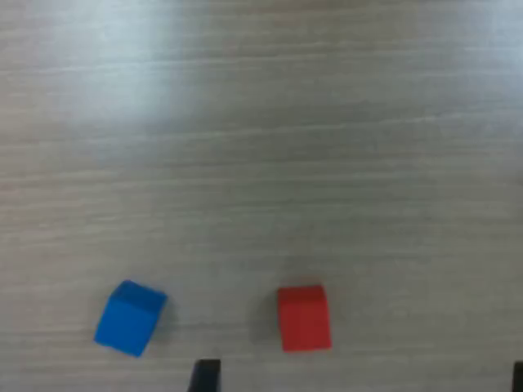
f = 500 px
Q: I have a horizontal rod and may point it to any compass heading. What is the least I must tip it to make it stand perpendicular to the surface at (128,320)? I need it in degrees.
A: Roughly 87 degrees.
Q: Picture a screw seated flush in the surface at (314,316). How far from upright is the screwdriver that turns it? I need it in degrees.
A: Roughly 1 degree.
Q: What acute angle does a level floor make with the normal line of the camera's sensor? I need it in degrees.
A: Roughly 82 degrees.
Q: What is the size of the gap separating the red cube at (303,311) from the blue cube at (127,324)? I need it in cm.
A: Roughly 6.0 centimetres.
